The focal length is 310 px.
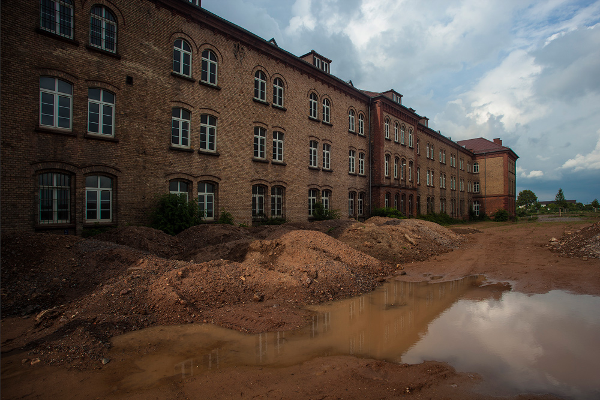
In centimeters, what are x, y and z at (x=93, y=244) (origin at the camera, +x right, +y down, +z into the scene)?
(-553, 120, 830)

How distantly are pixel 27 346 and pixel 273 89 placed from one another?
15903 mm

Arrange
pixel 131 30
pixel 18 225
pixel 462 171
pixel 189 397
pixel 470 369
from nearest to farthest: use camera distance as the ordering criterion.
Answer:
pixel 189 397 < pixel 470 369 < pixel 18 225 < pixel 131 30 < pixel 462 171

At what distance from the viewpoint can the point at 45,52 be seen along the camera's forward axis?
10180 mm

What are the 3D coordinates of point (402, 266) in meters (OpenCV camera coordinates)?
(3.82, 2.47, 11.52)

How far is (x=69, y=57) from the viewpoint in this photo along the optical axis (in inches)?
419

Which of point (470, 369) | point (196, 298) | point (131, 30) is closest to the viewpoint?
point (470, 369)

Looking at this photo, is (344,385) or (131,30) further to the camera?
(131,30)

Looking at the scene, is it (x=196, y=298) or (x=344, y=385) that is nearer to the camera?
(x=344, y=385)

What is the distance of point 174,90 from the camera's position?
1343 cm

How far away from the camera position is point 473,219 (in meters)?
47.5

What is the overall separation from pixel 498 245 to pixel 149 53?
62.5ft

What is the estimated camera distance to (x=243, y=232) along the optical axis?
12938mm

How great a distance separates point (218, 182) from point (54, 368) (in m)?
11.0

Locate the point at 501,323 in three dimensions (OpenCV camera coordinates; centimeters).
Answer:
(388, 237, 596)

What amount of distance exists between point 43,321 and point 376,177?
23248 millimetres

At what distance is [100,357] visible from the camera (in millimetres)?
4449

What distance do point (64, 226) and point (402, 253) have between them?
12447 mm

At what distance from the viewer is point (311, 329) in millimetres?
5672

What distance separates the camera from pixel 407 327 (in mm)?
5871

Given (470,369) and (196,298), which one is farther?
(196,298)

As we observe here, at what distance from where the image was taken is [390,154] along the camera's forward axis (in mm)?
27312

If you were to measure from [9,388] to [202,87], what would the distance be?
1308cm
